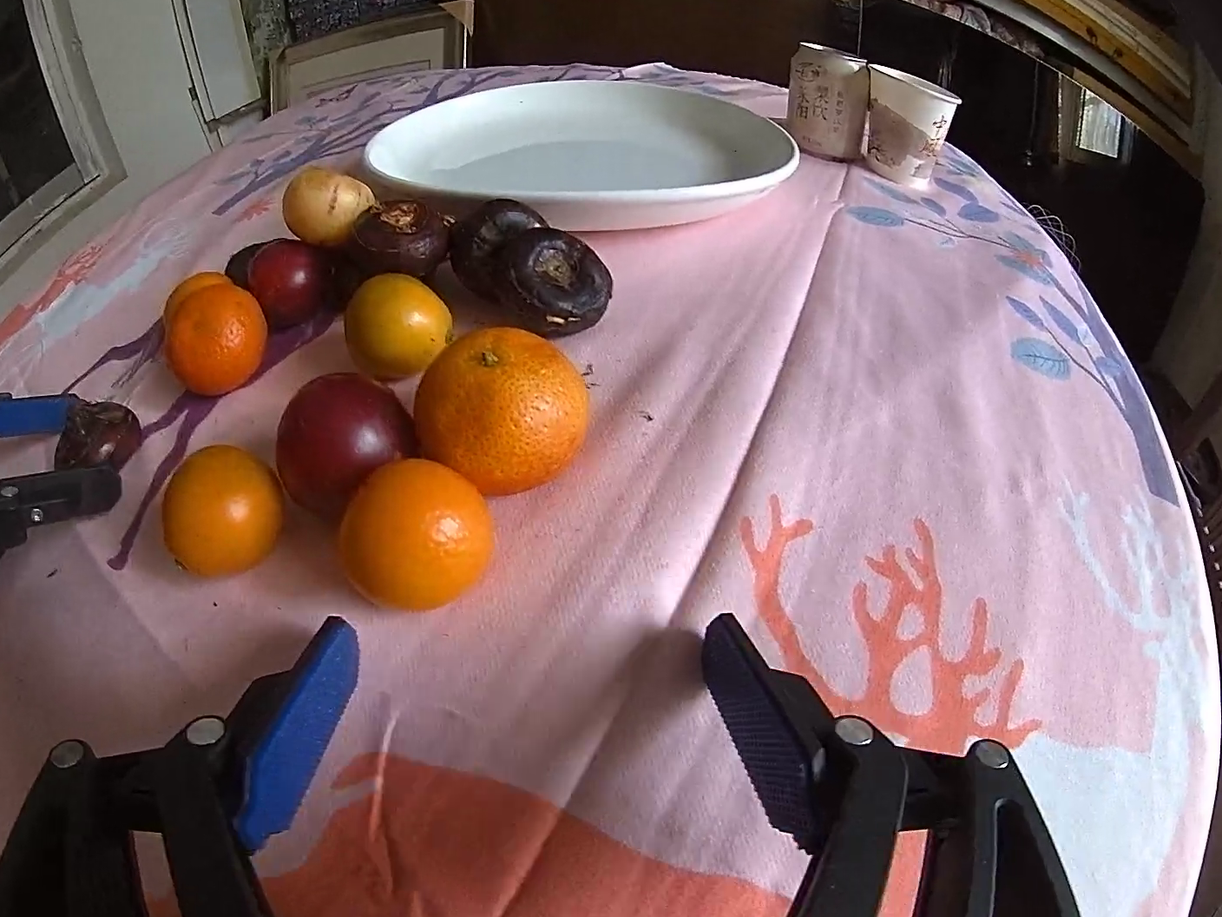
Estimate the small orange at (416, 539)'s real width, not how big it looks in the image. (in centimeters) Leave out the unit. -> 3.4
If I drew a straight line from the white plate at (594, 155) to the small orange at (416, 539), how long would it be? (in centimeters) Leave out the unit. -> 29.4
